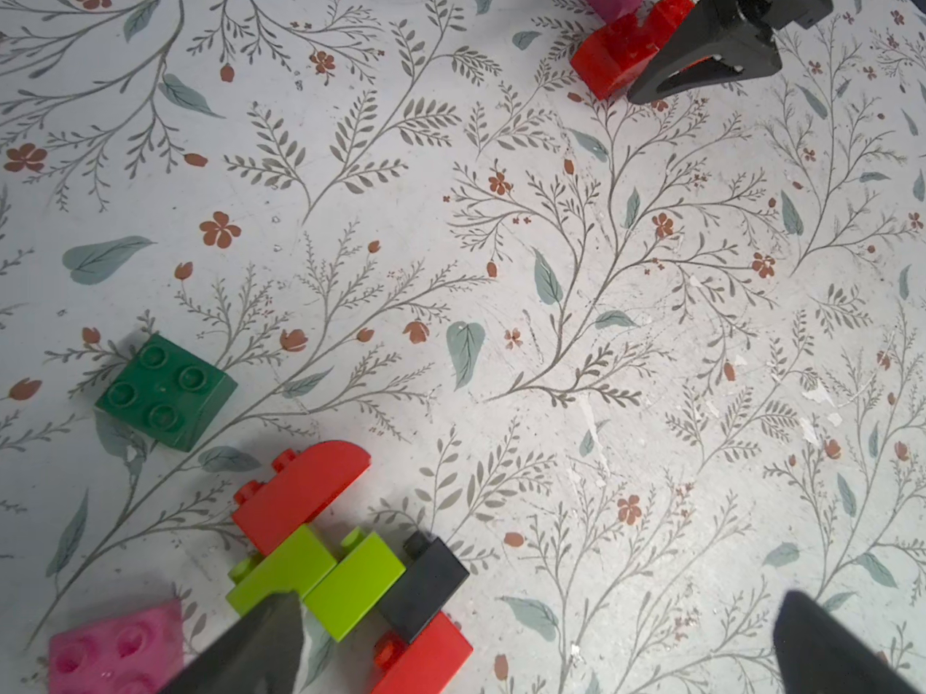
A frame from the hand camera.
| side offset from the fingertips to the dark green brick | Left 5.6 inches. |
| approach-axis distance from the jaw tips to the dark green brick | 3.9 inches. |
